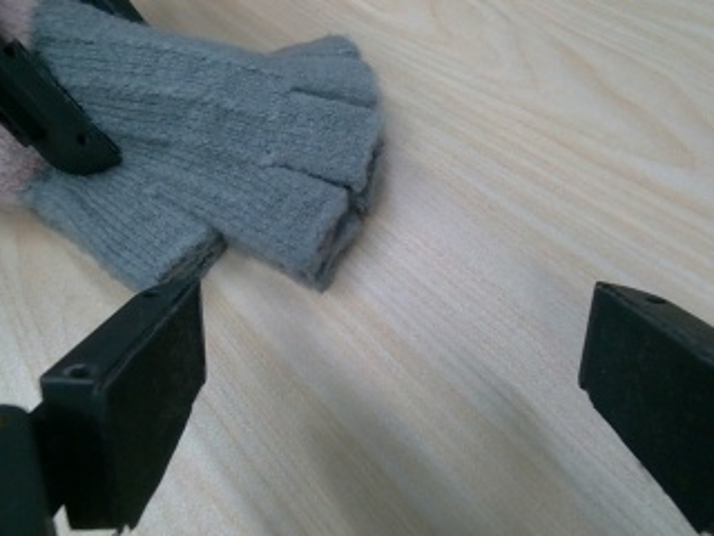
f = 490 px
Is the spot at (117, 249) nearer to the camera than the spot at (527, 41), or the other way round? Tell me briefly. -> The spot at (117, 249) is in front.
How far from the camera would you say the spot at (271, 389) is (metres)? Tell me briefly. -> About 0.133 m from the camera.
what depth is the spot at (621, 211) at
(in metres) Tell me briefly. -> About 0.148 m from the camera.
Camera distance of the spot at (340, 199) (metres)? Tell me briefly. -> That's 0.144 m.
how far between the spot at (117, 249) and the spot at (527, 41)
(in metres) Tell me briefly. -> About 0.163 m, straight-line.
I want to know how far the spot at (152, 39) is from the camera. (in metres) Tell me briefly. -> I'd say 0.149 m.
